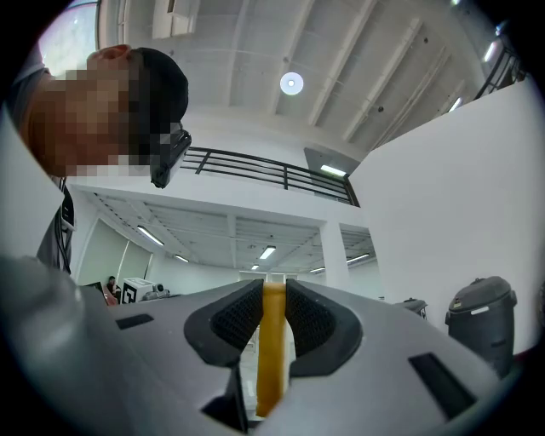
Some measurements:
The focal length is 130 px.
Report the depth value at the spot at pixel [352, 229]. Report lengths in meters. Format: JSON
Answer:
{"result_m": 2.07}
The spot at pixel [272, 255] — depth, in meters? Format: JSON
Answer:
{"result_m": 4.32}
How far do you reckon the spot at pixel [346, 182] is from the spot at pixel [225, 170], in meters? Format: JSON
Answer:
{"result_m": 2.69}
